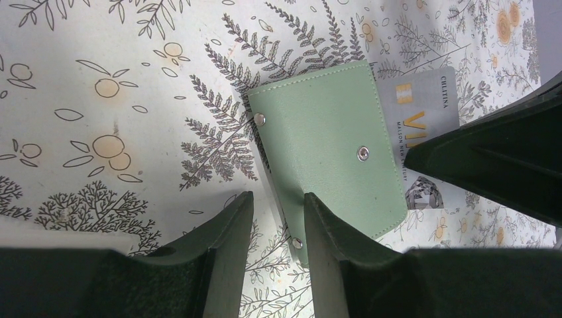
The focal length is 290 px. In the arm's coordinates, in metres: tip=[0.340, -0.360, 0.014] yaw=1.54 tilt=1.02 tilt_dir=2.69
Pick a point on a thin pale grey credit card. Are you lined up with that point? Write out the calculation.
Thin pale grey credit card: pixel (418, 95)
Where the gripper would land if it went straight down: (267, 195)
Error right in the image ≈ 0.078 m
Error up in the image ≈ 0.058 m
Image right, in the arm's axes = (cos(yaw), sin(yaw)) = (cos(1.54), sin(1.54)) = (0.031, 1.000)
Image up, in the arm's axes = (-sin(yaw), cos(yaw)) = (-1.000, 0.031)
Move = error right * image right + error up * image up = 0.078 * (0.031, 1.000) + 0.058 * (-1.000, 0.031) = (-0.056, 0.080) m
Goal = tip + move = (0.340, -0.360) + (-0.056, 0.080) = (0.284, -0.280) m
Distance to move = sqrt((-0.056)^2 + 0.080^2) = 0.098 m
Lined up (within 0.02 m)? 0.098 >= 0.02, so no
